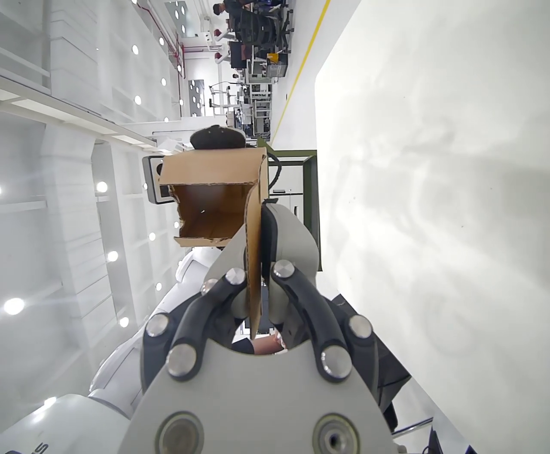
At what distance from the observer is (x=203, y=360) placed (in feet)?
0.186

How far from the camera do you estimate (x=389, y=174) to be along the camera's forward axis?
12.22 inches

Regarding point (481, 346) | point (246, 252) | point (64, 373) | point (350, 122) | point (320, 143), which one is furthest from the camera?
point (64, 373)

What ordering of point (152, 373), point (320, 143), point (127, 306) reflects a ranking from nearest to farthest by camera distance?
point (152, 373) → point (320, 143) → point (127, 306)

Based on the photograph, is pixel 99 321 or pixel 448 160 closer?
pixel 448 160

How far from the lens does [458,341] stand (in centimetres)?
20.9

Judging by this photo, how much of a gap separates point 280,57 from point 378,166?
4211 millimetres

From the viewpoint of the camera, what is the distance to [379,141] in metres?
0.327

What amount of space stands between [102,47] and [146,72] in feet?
4.244

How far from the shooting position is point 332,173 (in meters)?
0.535

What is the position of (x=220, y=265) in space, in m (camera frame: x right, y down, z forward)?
(-0.021, 0.021, 0.094)

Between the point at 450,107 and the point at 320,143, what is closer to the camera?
the point at 450,107

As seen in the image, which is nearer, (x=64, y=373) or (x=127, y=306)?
(x=64, y=373)

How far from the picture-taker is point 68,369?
3175mm

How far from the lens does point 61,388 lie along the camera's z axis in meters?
3.012

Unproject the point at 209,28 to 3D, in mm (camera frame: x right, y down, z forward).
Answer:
(-1570, -5348, 5444)

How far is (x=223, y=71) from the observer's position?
17.866ft

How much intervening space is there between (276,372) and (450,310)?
27.4 cm

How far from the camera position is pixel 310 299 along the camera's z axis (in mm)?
74

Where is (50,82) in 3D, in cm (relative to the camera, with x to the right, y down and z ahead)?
(-305.8, -196.2, 263.6)

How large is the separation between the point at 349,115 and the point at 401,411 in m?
1.801

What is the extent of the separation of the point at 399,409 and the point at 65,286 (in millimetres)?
4755

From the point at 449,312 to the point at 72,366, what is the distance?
17.095ft
